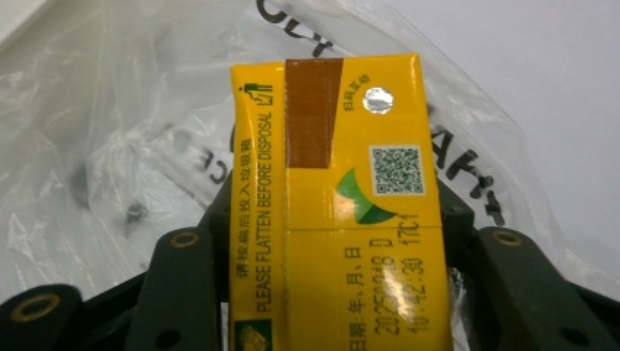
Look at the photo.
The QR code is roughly 11 mm across.
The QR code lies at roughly 75 mm from the camera.
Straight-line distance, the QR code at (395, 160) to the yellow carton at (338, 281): 31 mm.
